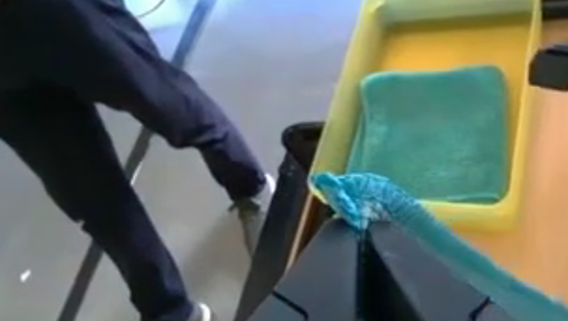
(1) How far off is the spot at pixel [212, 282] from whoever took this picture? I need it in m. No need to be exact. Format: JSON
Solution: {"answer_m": 1.7}
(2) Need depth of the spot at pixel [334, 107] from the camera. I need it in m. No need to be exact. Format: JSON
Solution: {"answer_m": 0.6}
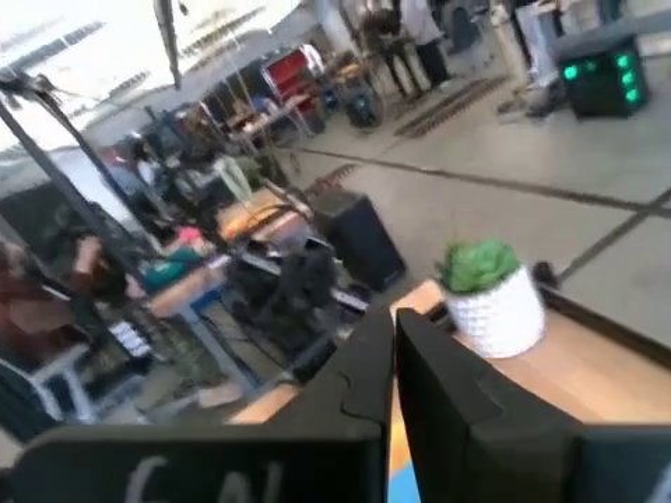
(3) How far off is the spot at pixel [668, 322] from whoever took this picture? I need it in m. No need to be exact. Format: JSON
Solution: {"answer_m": 1.5}
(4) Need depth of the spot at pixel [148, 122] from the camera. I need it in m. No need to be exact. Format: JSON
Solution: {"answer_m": 4.2}
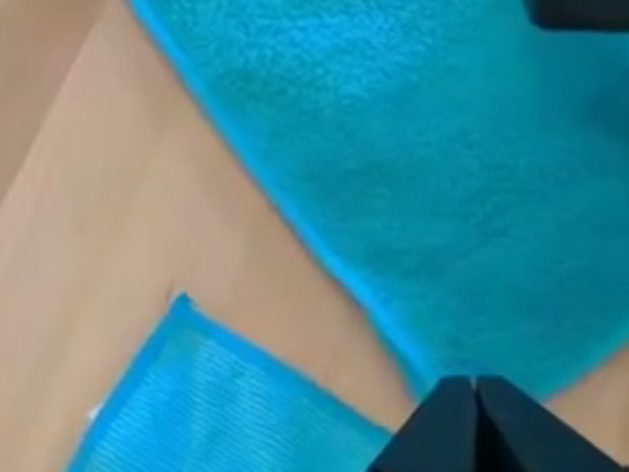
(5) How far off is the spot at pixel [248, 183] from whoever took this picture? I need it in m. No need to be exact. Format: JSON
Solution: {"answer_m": 0.3}
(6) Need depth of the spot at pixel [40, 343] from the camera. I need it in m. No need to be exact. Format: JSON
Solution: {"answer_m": 0.3}
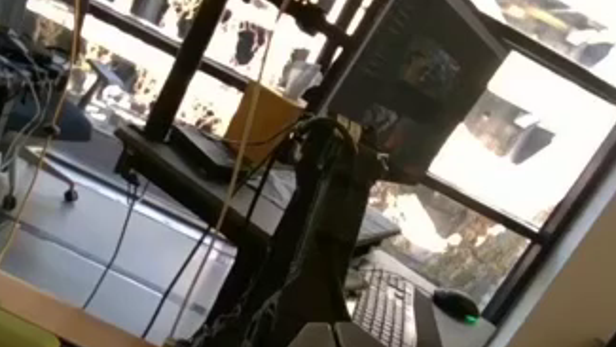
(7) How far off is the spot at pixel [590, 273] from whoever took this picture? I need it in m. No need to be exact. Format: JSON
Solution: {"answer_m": 3.1}
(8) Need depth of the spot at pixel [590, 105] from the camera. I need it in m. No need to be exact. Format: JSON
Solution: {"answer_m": 3.3}
